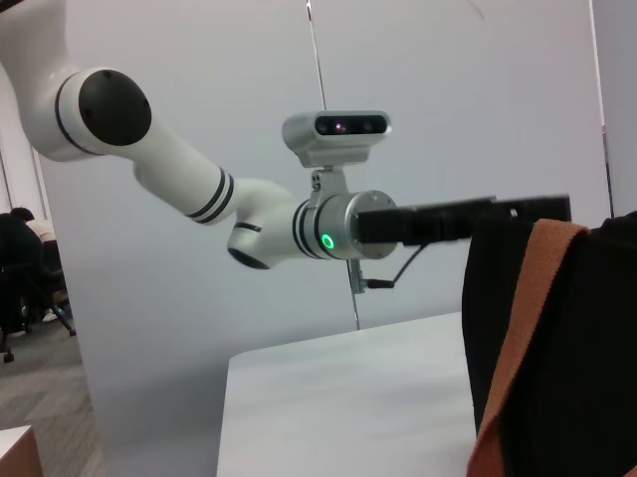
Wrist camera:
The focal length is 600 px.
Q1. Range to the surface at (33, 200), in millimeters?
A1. 4650

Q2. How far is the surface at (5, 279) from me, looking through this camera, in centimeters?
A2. 385.4

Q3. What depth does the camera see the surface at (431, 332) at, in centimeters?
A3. 81.8

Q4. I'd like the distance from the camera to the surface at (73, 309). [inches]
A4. 33.6

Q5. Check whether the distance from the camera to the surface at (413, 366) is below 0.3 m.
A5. No.

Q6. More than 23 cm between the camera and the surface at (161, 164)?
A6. Yes.

